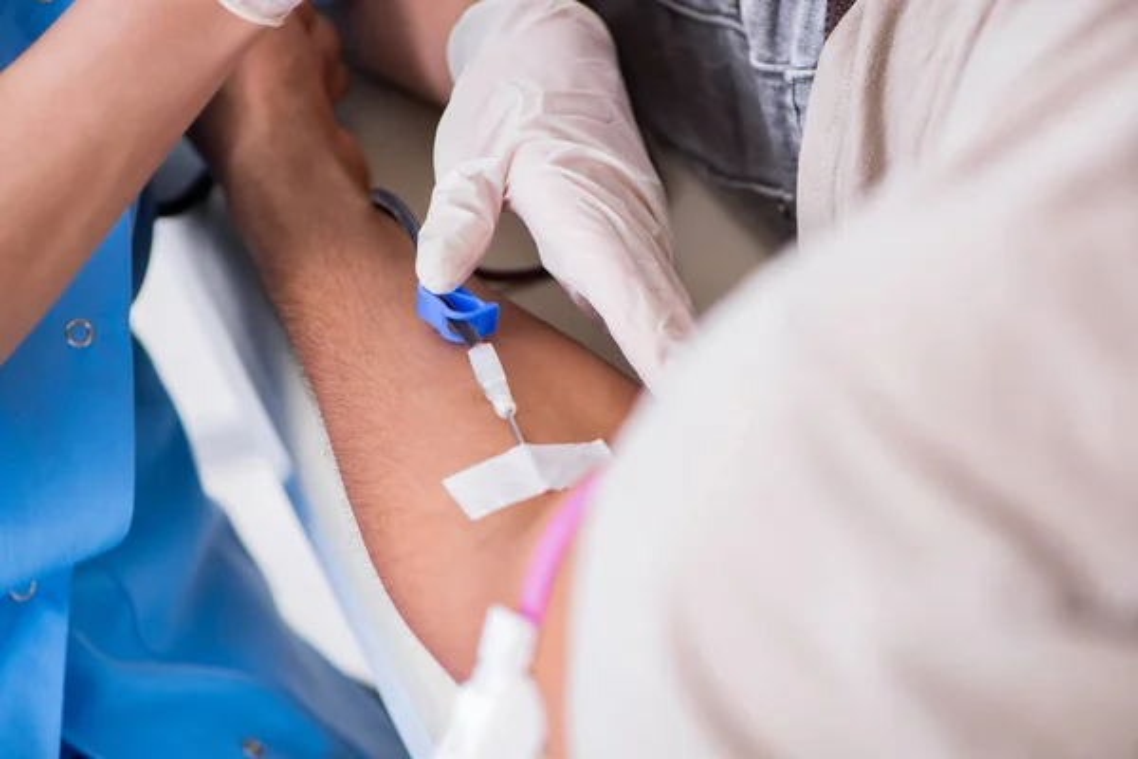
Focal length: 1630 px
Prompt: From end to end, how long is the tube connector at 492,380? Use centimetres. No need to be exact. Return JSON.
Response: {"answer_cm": 3}

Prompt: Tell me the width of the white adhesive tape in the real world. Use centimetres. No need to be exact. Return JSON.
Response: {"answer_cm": 2}

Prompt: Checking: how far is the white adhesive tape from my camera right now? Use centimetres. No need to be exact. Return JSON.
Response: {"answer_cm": 61}

